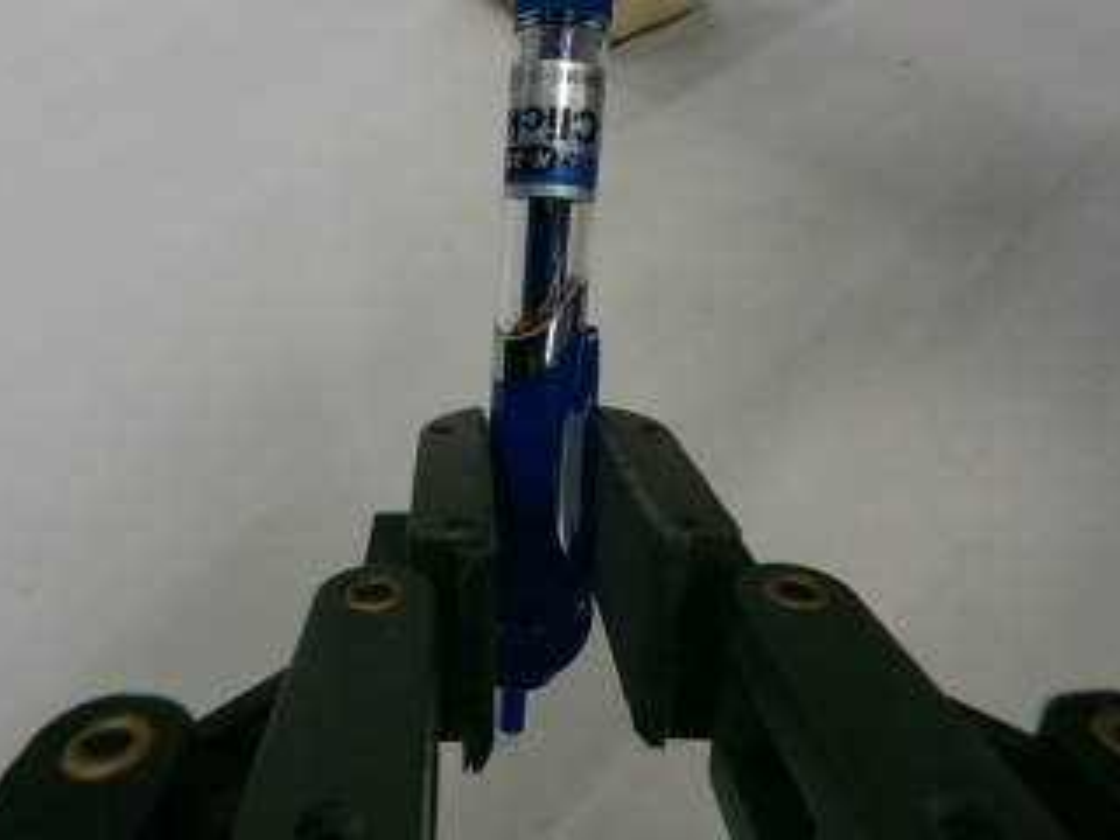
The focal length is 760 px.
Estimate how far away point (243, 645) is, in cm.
15.4
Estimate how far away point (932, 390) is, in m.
0.201
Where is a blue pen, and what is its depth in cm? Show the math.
Location: (544, 365)
Opposite edges: (496, 365), (597, 368)
Span in the image = √((597 - 496)² + (368 - 365)²) = 101 px
Physical span ≈ 1.2 cm
Distance = focal length × physical span / span in the image = 760 × 1.2 / 101 = 9.0 cm
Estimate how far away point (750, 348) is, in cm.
20.6
